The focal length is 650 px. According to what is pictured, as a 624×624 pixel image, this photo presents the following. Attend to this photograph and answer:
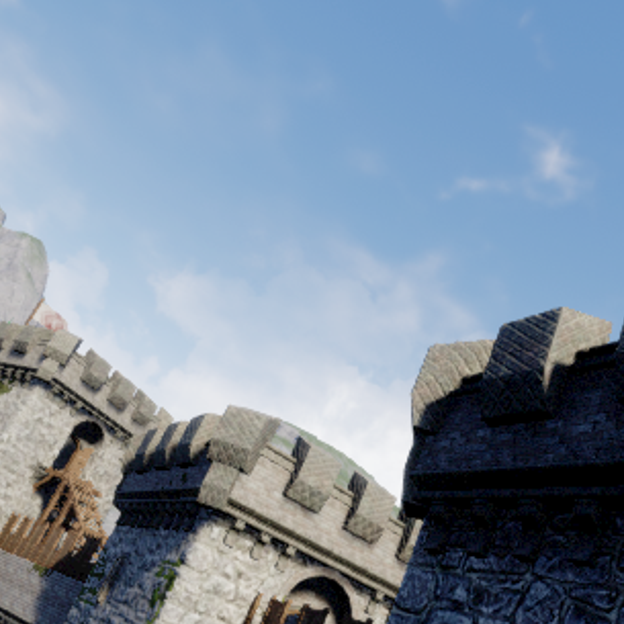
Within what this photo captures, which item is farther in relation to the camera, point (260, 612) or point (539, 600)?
point (260, 612)

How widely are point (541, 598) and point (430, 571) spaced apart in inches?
95.8

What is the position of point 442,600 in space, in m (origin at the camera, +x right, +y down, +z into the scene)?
(2.09, 4.63, 9.70)

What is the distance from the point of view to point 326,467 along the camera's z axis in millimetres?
21065

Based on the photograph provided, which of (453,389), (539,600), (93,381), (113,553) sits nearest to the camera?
(539,600)

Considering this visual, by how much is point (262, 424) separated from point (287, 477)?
207cm

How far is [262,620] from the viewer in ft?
60.3

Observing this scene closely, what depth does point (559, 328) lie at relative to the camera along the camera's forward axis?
10.1 meters

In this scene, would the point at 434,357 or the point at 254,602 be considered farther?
the point at 254,602

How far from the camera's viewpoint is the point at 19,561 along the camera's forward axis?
3464 cm

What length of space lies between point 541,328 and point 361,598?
15.0 metres

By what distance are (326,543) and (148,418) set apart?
2919 cm

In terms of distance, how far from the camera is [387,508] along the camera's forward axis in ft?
71.8

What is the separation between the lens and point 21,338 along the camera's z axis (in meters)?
43.6

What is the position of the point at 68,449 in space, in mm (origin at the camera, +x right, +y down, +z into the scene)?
(-17882, 10509, 49191)

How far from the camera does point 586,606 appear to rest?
7631 millimetres

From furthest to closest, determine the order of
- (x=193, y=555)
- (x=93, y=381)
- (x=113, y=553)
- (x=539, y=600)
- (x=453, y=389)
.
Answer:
(x=93, y=381), (x=113, y=553), (x=193, y=555), (x=453, y=389), (x=539, y=600)

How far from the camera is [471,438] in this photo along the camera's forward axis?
10.9 m

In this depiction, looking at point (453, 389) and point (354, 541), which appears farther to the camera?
point (354, 541)

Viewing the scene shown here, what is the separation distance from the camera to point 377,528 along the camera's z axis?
21.5 m

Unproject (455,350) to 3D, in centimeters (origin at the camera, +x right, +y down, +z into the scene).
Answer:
(283, 83, 1268)

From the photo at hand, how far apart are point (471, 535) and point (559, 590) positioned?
214 cm

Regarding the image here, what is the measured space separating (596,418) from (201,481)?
47.2ft
